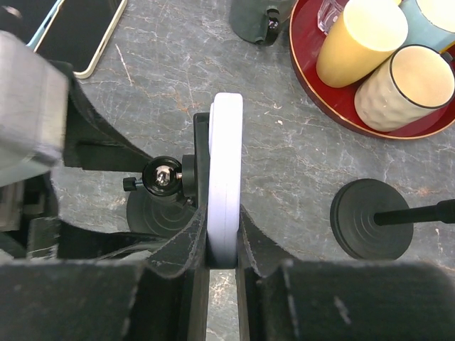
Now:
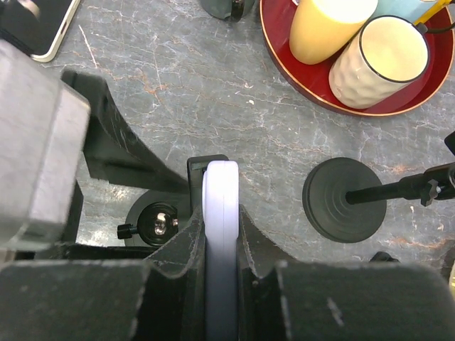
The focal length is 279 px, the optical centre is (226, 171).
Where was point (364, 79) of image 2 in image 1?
[392, 104]
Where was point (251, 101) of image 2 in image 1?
[280, 122]
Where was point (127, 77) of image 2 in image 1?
[161, 94]
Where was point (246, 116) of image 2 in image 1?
[275, 135]
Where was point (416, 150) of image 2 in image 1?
[439, 173]
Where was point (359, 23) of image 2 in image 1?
[390, 50]
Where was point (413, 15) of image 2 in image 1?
[439, 45]
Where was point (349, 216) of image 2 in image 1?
[377, 237]
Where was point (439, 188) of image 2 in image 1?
out of view
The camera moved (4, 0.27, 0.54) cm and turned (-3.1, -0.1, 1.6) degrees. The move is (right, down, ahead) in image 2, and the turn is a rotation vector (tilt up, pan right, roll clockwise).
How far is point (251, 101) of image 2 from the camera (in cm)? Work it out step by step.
Same point in image 1: (280, 122)
Lens distortion: small
Corrected for the turn = (280, 122) rotated by (3.1, 0.1, -1.6) degrees = (279, 105)
Shift in x = 279 - 251 = 28 px
Pixels from centre = 279 - 226 = 53 px
Depth = (focal length · move right - pixels from centre · move ahead) / shift = (279 · 4 - 53 · 0.54) / 28 = (1116 - 28.62) / 28 = 1087.38 / 28 = 38.8 cm
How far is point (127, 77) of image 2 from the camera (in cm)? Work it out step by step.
Same point in image 1: (161, 94)
Lens distortion: small
Corrected for the turn = (161, 94) rotated by (3.1, 0.1, -1.6) degrees = (158, 79)
Shift in x = 158 - 127 = 31 px
Pixels from centre = 158 - 226 = -68 px
Depth = (focal length · move right - pixels from centre · move ahead) / shift = (279 · 4 - (-68) · 0.54) / 31 = (1116 - (-36.72)) / 31 = 1152.72 / 31 = 37.2 cm
